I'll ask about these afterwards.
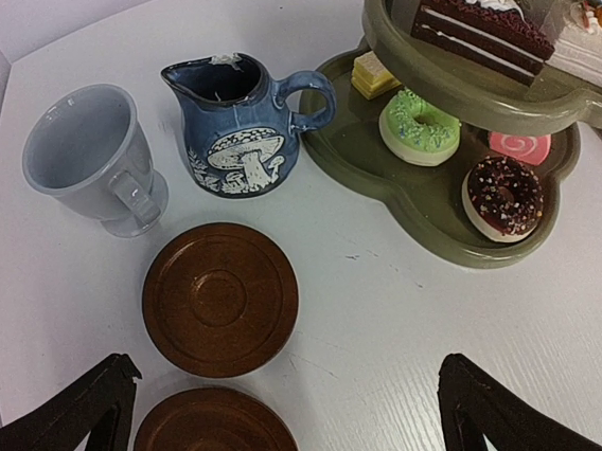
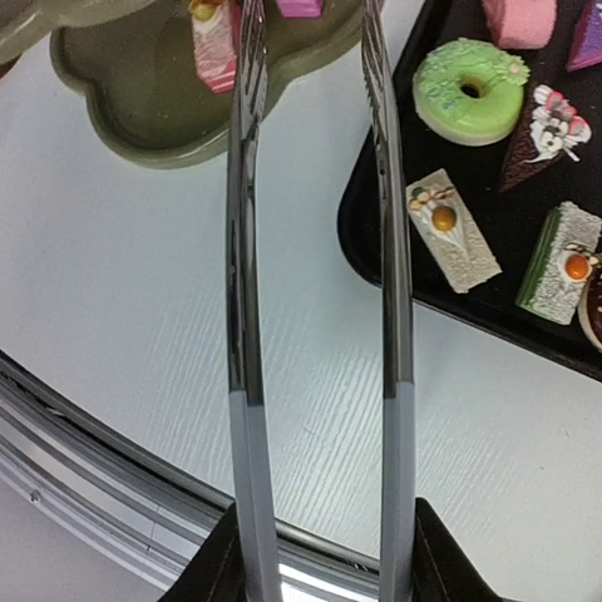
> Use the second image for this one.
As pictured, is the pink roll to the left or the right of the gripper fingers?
Right.
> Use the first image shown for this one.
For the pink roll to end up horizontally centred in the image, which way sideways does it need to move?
Left.
